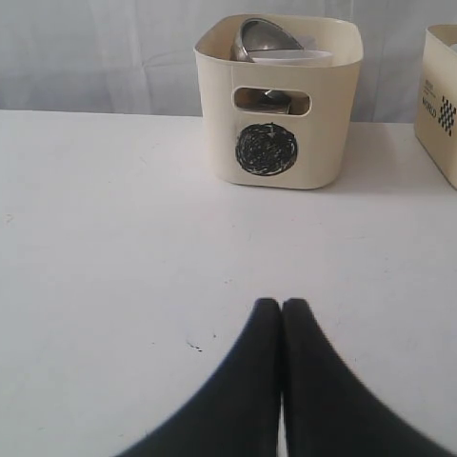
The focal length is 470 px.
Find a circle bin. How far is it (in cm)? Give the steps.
Location: (274, 149)
Edges: (201, 96), (352, 106)
Size in the image = sqrt((352 - 201)**2 + (106 - 96)**2) = 151 px
Actual size ~ 18.6 cm
Depth = focal length * actual size / size in the image = 470 * 18.6 / 151 = 57.9 cm
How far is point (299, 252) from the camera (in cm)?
48.2
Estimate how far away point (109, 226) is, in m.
0.518
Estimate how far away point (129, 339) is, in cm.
37.2
